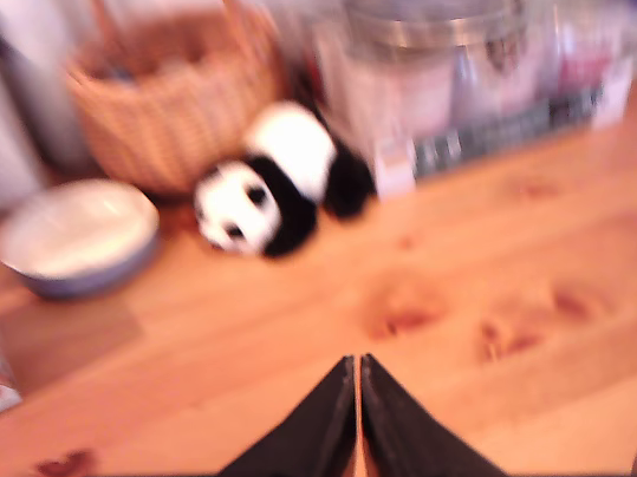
I'm trying to figure out if the surface at [63, 458] or the surface at [444, 103] is closer to the camera. Which?
Answer:
The surface at [63, 458]
Say how far the surface at [409, 163] is from the surface at [319, 116].
Answer:
9.8 cm
is the surface at [580, 10] closer than 20 cm to the camera
(yes/no)
Answer:
No
Along the viewing direction, how far away is the surface at [409, 163]?
Answer:
50.0 cm
I need the actual distance from the surface at [2, 23] to the surface at [444, 103], not the on-screen one.
Answer:
41.5 cm
